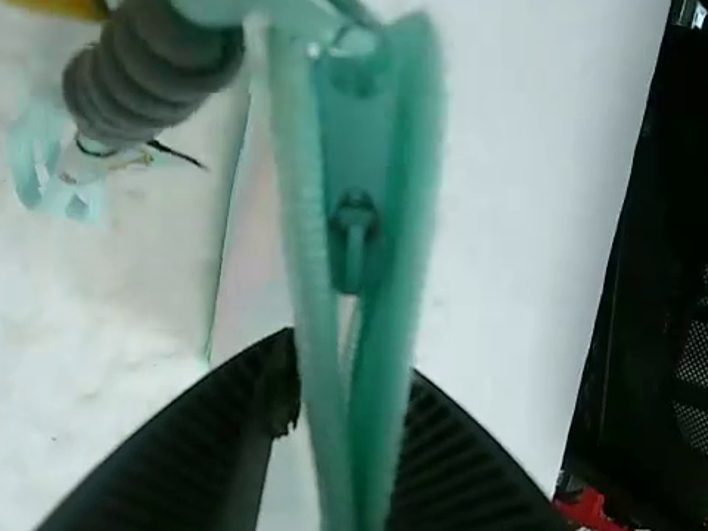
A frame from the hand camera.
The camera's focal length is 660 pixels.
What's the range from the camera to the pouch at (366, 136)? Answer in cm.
10.7 centimeters.

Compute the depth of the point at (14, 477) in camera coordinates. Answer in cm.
24.2 centimeters.

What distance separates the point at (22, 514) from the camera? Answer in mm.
247 millimeters.

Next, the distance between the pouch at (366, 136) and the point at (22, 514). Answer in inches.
8.7 inches.

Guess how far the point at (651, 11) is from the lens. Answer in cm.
40.1 centimeters.

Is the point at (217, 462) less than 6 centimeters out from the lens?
Nope.

